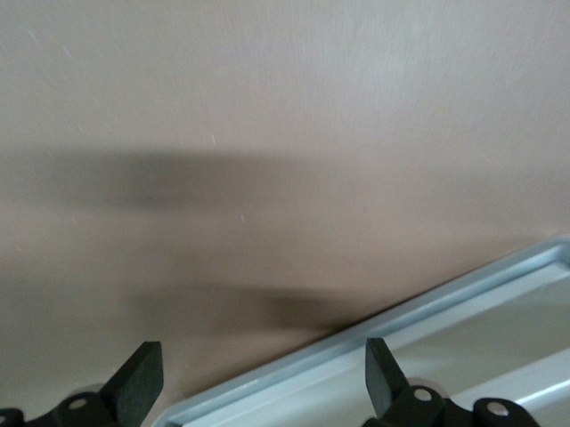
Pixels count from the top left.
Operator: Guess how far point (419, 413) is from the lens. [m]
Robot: 0.096 meters
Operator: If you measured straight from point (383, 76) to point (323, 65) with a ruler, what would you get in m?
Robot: 0.031 meters
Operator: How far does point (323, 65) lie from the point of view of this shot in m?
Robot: 0.170 meters
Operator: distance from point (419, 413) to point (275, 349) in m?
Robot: 0.137 meters
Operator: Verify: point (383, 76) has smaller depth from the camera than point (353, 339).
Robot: yes
